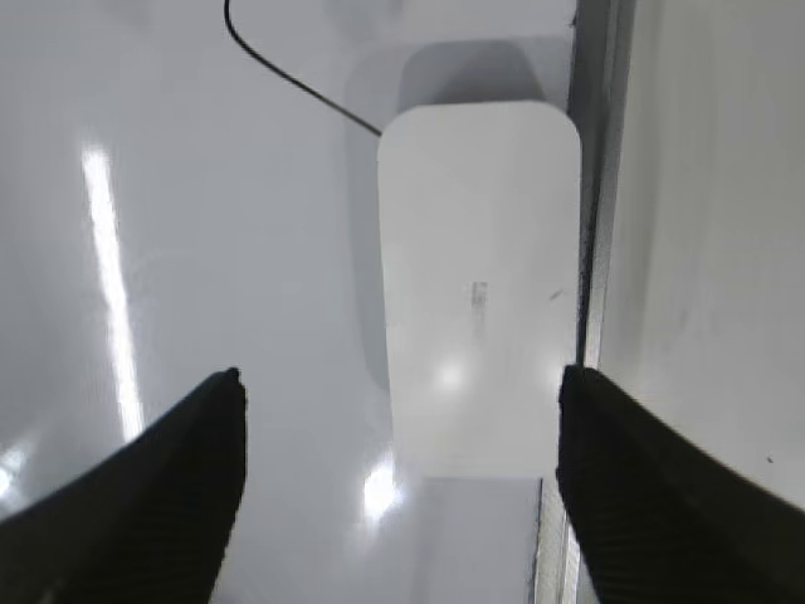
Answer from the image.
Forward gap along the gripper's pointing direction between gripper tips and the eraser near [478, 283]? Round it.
Approximately 8 centimeters
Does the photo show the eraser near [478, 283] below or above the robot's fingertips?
Above
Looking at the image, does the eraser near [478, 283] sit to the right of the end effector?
Yes
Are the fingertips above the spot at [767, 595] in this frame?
Yes
